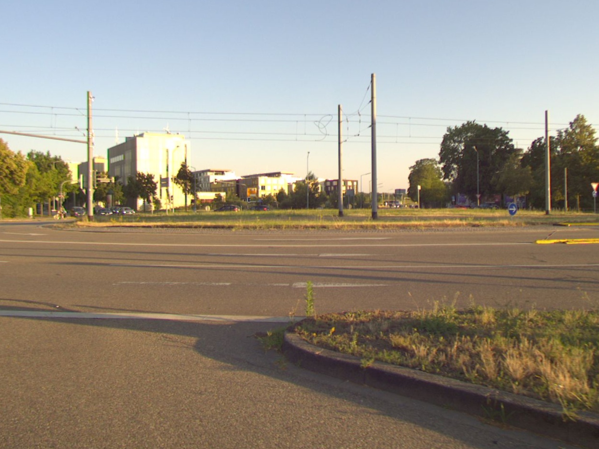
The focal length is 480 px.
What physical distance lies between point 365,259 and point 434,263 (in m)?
1.60

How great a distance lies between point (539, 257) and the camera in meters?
11.1

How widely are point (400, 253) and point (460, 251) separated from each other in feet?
5.39

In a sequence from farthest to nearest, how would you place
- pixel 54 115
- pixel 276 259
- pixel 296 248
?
pixel 54 115 > pixel 296 248 > pixel 276 259

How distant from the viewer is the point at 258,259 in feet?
38.8

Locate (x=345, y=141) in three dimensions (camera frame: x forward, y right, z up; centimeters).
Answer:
(3479, 340, 592)

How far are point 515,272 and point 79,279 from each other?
834 centimetres

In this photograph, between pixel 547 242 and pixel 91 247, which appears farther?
pixel 91 247

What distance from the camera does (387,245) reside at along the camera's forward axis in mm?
14471

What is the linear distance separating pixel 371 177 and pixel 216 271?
65.6 ft

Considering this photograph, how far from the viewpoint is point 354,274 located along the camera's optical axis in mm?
9213

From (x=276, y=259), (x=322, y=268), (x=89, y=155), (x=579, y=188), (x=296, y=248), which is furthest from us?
(x=579, y=188)

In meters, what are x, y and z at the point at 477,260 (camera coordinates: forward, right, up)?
(10.61, 4.02, -0.80)

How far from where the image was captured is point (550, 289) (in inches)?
300

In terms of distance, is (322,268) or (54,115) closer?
(322,268)

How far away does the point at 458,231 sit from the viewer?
61.7 ft

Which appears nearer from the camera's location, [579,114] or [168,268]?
[168,268]

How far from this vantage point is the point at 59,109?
2745 cm

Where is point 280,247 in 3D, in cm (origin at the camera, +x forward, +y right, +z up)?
(1424, -55, -67)

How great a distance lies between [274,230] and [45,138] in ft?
65.7

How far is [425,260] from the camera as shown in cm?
1094

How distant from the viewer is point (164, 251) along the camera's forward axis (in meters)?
14.1

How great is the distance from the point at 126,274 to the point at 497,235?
1285 centimetres
